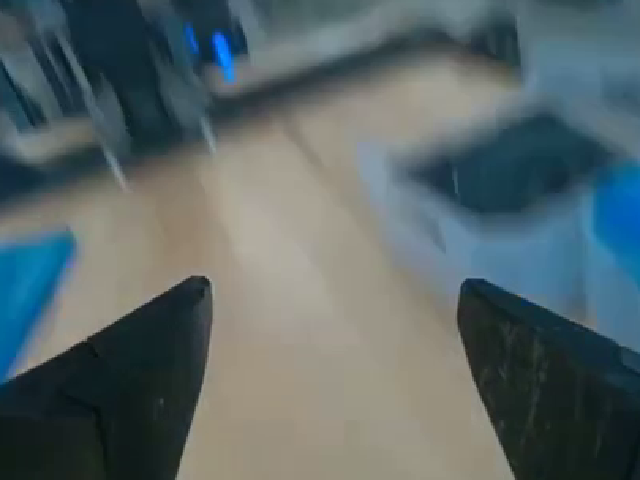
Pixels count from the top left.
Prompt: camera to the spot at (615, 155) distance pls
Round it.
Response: 34 cm

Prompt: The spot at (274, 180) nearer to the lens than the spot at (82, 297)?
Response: Nope

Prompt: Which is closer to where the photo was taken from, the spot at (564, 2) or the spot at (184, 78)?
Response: The spot at (184, 78)

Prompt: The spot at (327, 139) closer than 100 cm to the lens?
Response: Yep

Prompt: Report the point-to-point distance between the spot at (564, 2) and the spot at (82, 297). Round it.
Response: 294 cm

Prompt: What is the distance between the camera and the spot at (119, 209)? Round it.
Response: 48 cm

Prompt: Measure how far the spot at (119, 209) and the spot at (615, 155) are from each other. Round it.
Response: 41 cm

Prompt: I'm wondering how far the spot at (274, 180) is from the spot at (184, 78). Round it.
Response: 19 cm

